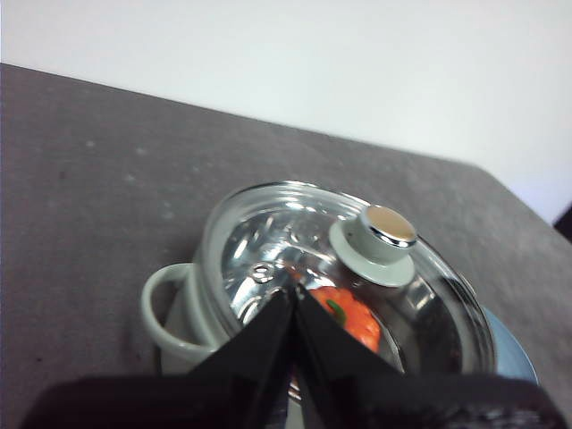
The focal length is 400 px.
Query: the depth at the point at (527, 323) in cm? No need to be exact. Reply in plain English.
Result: Approximately 62 centimeters.
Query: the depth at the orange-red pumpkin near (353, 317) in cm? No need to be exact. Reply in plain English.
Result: Approximately 33 centimeters.
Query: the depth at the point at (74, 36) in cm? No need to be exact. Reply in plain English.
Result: Approximately 64 centimeters.
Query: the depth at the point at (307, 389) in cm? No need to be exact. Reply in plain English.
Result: Approximately 10 centimeters.
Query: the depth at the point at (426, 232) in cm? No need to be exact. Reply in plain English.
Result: Approximately 72 centimeters.
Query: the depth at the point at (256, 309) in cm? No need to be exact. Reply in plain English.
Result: Approximately 37 centimeters.
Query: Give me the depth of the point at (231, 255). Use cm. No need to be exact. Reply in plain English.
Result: The point at (231, 255) sits about 32 centimeters away.
